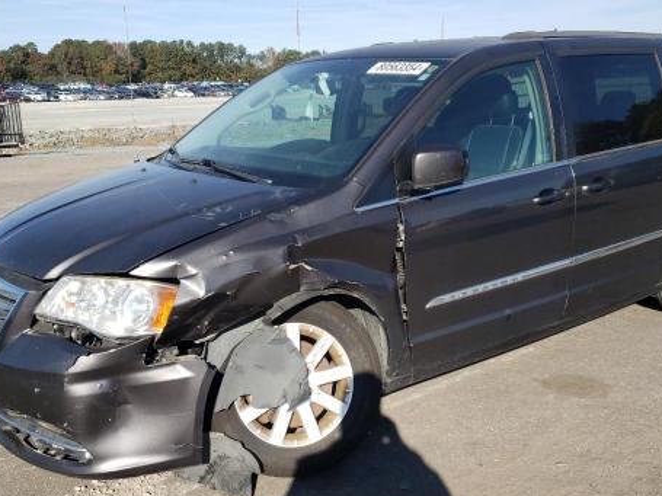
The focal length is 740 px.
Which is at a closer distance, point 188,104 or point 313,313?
point 313,313

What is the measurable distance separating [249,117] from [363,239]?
4.93 ft

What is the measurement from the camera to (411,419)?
12.6 ft

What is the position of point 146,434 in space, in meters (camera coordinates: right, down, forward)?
(-0.72, 0.72, 2.86)

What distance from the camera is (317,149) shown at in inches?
149

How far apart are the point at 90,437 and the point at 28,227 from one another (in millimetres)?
1131

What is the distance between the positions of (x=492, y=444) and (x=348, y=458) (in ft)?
2.36

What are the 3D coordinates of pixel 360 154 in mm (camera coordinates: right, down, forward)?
(139, -440, 3502)

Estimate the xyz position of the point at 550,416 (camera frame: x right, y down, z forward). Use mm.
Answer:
(1170, 898, 3849)

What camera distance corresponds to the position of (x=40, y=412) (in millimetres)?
2838

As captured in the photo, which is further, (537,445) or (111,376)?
(537,445)

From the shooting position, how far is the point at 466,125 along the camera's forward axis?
12.5 feet

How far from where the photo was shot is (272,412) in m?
3.21

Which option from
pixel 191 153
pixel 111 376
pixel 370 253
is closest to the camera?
pixel 111 376

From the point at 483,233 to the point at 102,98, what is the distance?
71148 mm

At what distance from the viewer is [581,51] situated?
439 cm

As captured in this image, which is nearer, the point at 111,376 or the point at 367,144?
the point at 111,376

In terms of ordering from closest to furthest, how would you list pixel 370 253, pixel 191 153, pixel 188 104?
1. pixel 370 253
2. pixel 191 153
3. pixel 188 104

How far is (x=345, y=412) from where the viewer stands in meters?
3.33

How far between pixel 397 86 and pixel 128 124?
105 feet

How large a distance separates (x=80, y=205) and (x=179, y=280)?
3.17 feet

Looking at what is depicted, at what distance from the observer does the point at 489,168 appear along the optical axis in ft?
12.7

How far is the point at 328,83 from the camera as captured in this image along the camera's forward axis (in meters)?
4.36
